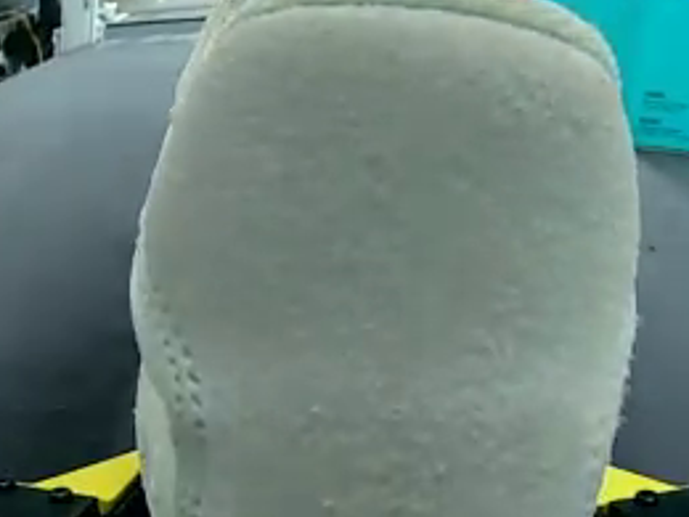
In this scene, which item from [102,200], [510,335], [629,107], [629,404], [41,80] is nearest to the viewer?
[510,335]

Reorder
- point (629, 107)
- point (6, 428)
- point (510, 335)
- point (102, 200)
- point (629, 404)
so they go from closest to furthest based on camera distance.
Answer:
point (510, 335) < point (6, 428) < point (629, 404) < point (102, 200) < point (629, 107)

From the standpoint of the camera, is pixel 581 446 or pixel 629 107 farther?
pixel 629 107

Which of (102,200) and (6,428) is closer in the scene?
(6,428)

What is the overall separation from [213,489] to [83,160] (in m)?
0.33

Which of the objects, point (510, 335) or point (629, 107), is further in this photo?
point (629, 107)

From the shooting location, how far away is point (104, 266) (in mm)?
227

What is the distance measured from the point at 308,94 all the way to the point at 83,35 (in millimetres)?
2298

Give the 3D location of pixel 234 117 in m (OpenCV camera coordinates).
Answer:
(-0.012, -0.016, 0.060)

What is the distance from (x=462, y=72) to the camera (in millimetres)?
58

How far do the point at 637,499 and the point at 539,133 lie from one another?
0.06m

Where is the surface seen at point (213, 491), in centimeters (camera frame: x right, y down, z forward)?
(-1.6, 2.8, 6.1)

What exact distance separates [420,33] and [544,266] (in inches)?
1.15

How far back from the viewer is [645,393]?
16.8 cm

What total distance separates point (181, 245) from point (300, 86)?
22 mm

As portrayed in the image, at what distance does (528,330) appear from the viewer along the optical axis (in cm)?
5.7

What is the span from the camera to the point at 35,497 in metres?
0.07

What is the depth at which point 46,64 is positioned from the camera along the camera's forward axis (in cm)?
69.1

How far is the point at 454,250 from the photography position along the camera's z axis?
2.27 inches

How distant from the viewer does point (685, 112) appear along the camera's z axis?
386mm

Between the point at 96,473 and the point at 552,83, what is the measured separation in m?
0.10

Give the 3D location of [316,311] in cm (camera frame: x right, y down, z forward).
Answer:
(-0.3, 0.6, 5.8)

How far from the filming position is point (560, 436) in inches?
2.34
